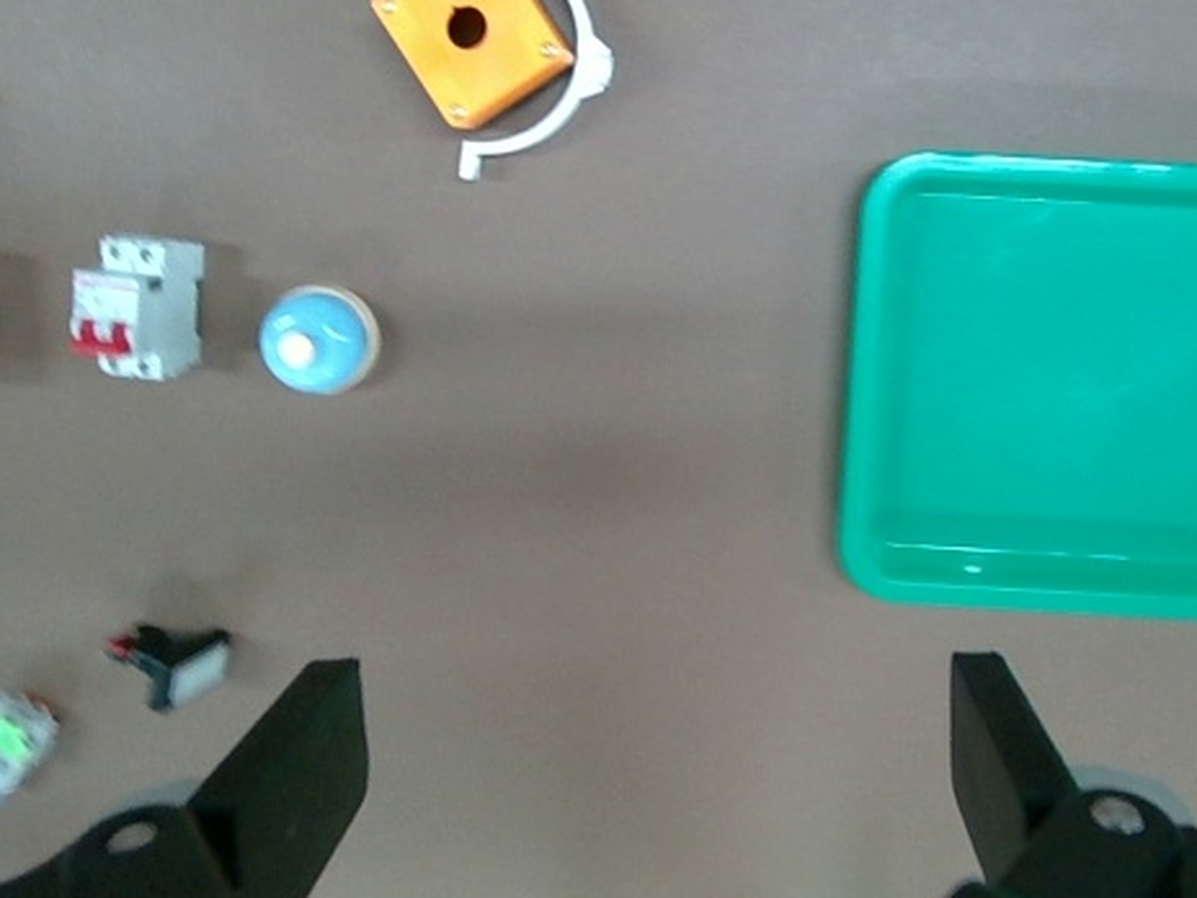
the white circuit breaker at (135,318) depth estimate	0.536 m.
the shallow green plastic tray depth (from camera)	0.586 m.
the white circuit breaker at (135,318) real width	0.065 m.
